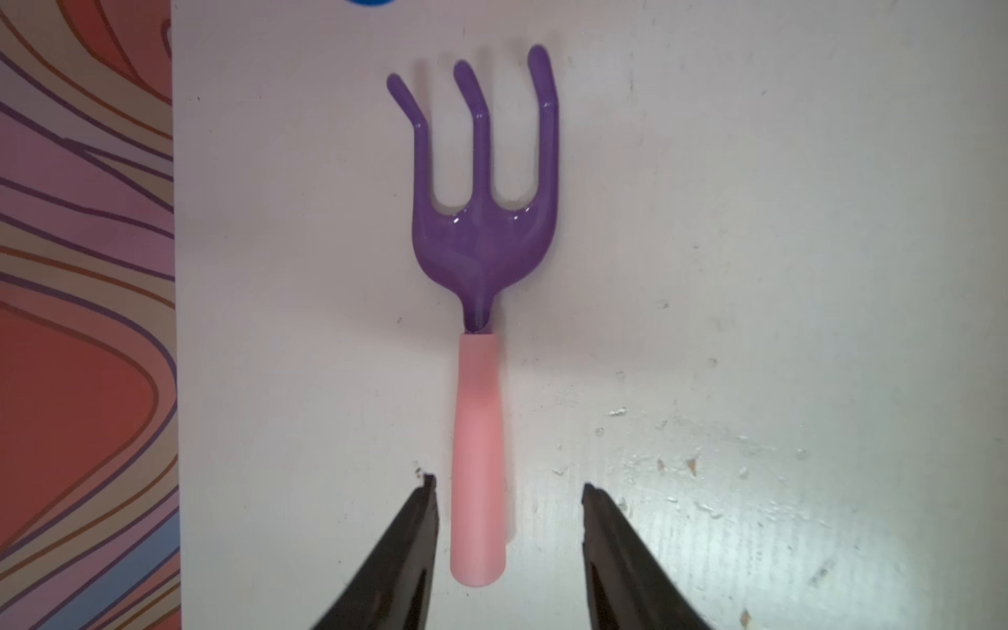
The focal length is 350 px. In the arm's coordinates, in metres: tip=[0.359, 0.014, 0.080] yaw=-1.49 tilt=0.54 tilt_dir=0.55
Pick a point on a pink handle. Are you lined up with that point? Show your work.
Pink handle: at (478, 458)
Spot straight below the gripper: (544, 426)
Offset right in the image ≈ -0.027 m
Offset up in the image ≈ -0.010 m
Image right, in the arm's axes = (cos(yaw), sin(yaw)) = (cos(-1.49), sin(-1.49)) = (0.081, -0.997)
Image up, in the arm's axes = (-sin(yaw), cos(yaw)) = (0.997, 0.081)
Move = offset right × image right + offset up × image up = -0.027 × (0.081, -0.997) + (-0.010) × (0.997, 0.081) = (-0.012, 0.026) m
New position = tip + move = (0.359, 0.014) + (-0.012, 0.026) = (0.347, 0.040) m
Length of the move = √((-0.012)² + 0.026²) = 0.029 m
Lined up (within 0.02 m)? 0.029 ≥ 0.02, so no
